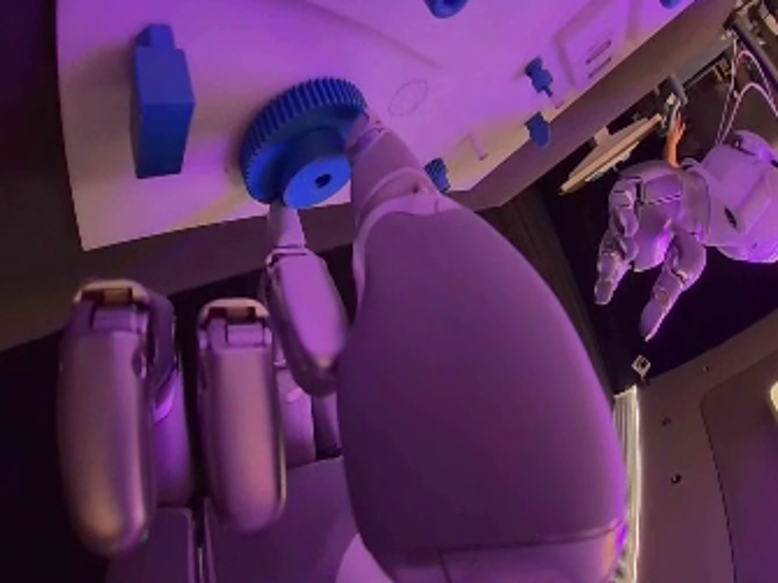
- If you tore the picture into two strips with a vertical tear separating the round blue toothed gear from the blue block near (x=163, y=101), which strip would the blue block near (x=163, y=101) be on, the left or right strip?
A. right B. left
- B
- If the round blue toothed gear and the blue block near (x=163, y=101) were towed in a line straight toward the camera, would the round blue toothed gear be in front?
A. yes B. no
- B
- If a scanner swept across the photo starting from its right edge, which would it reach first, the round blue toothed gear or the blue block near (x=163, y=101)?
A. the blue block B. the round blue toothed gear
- B
